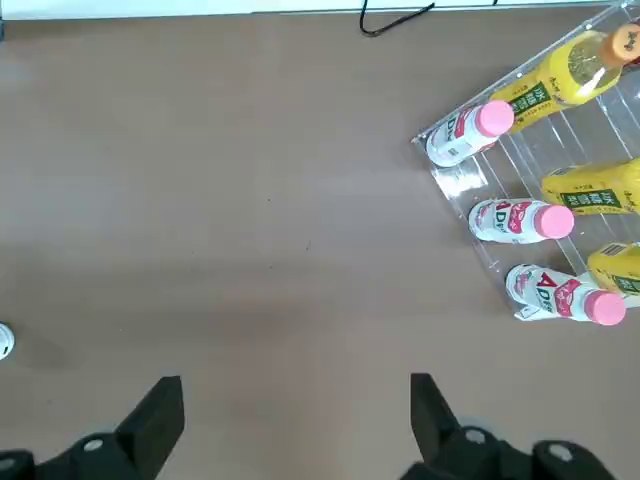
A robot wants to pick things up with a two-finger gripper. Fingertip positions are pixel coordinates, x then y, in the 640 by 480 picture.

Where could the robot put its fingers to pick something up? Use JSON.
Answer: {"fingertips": [[536, 257], [538, 184]]}

